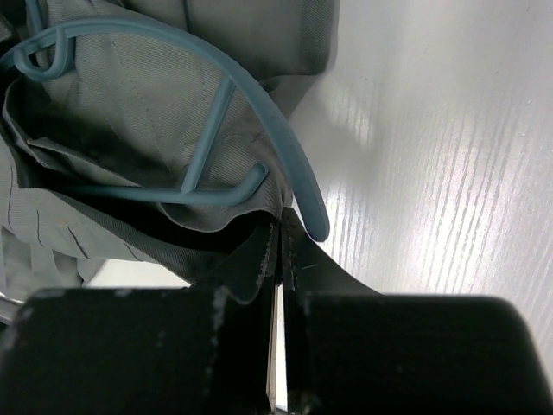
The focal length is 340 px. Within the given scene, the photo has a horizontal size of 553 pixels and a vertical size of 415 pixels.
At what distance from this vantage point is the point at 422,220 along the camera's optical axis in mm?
225

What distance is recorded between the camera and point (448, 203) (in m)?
0.218

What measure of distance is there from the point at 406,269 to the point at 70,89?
0.916 ft

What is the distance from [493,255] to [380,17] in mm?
171

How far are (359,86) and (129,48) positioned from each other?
157 millimetres

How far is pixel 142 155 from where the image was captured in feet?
0.810

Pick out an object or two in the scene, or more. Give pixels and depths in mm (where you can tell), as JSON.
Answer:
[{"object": "skirt", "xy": [130, 112], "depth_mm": 240}, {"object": "hanger", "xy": [207, 134]}]

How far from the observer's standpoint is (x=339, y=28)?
0.728ft

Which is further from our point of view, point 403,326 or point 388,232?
point 388,232

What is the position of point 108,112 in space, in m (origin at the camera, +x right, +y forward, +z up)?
(-0.128, 0.247, 0.068)

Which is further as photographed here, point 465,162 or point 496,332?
point 465,162

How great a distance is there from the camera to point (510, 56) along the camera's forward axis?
19.6cm

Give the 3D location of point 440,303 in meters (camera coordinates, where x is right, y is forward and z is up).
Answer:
(0.019, 0.039, -0.012)

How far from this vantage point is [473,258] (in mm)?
218

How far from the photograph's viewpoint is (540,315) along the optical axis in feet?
0.689

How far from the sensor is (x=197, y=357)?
37mm

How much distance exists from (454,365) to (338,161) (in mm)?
209
